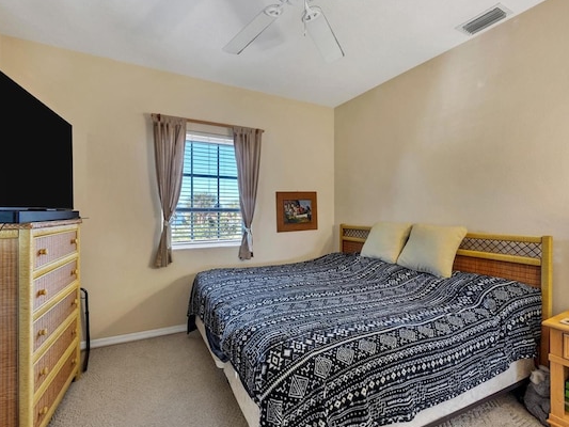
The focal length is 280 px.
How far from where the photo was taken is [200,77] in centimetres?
314

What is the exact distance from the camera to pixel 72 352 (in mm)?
2005

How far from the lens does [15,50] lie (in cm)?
244

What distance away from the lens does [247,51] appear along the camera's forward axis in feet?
8.71

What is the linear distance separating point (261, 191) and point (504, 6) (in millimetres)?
2677

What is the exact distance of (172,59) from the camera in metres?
2.77

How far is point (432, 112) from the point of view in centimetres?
282

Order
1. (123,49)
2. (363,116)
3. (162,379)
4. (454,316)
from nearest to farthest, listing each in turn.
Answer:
(454,316)
(162,379)
(123,49)
(363,116)

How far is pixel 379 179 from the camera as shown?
11.1 ft

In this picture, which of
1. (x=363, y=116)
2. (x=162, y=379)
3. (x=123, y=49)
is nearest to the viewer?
(x=162, y=379)

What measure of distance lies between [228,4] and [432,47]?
1848 millimetres

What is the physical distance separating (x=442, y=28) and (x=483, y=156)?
1.10 m

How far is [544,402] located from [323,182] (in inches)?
116

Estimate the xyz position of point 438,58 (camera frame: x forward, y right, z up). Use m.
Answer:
(2.76, 1.48, 1.49)

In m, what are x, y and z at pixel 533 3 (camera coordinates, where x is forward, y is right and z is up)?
(2.10, 1.81, 1.52)

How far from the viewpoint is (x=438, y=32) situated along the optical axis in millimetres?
2400

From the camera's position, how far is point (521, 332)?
186cm

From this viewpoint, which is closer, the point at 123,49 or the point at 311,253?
the point at 123,49

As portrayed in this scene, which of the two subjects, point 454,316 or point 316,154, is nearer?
point 454,316

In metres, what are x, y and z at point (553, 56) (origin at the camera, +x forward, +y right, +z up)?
(2.05, 1.91, 1.12)

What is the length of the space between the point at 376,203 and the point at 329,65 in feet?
5.28

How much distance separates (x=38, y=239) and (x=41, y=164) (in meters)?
0.62

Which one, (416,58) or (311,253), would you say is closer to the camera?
(416,58)
